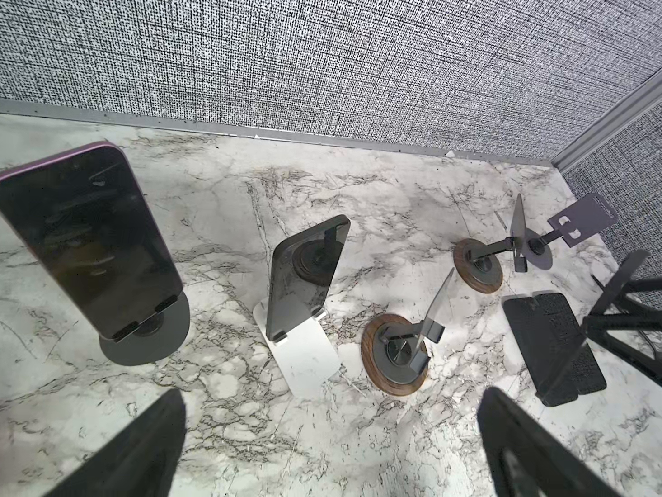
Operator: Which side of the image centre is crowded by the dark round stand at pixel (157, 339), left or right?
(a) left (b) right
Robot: (a) left
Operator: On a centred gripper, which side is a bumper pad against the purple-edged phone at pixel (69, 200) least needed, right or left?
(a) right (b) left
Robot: (a) right
